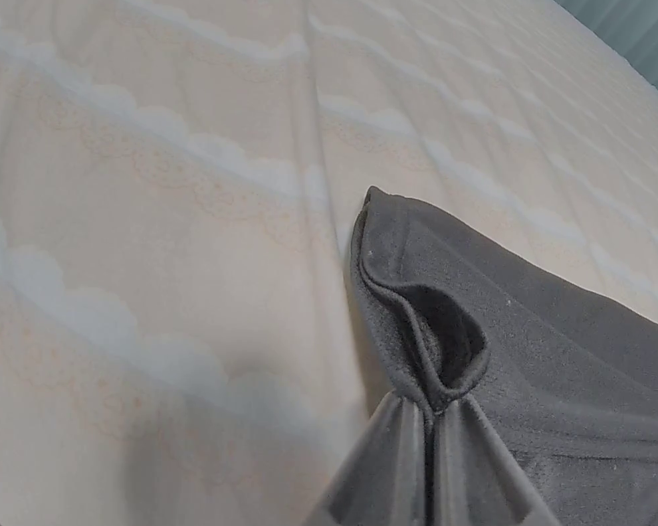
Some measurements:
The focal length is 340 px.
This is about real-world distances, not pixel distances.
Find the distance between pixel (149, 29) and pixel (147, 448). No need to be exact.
184 mm.

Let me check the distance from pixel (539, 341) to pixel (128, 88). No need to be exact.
215 mm.

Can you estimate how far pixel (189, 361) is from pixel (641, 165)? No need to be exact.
473 mm.

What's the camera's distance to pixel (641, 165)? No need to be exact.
291 mm.

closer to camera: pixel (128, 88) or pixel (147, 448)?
Pixel (147, 448).

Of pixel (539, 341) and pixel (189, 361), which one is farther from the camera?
Pixel (539, 341).

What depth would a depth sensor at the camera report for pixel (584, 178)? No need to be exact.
222 mm.

